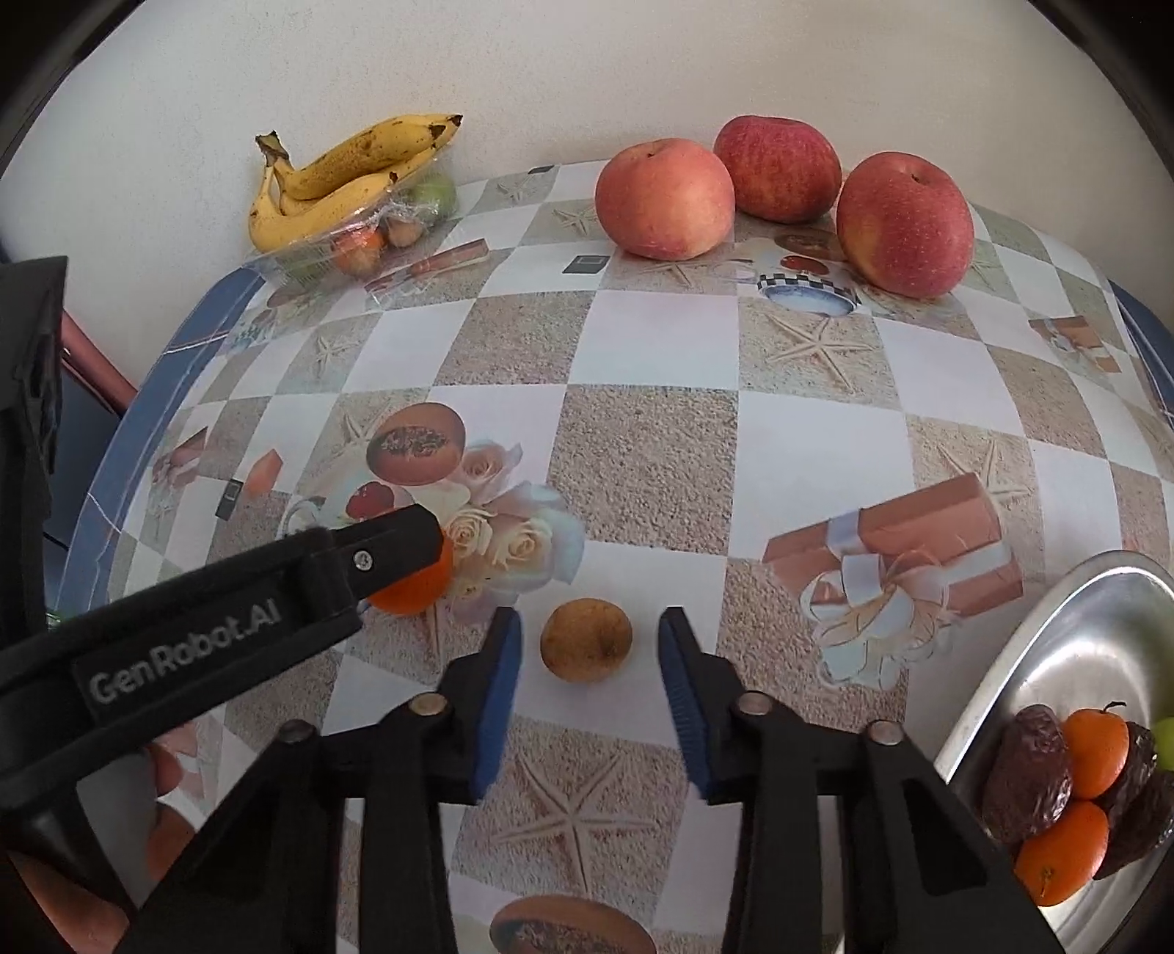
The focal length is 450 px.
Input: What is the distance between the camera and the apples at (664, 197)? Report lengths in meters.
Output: 0.167m.
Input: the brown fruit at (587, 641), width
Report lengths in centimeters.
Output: 2.6cm.
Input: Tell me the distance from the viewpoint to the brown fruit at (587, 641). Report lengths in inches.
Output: 4.6in.
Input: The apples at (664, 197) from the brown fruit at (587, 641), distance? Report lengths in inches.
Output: 7.3in.
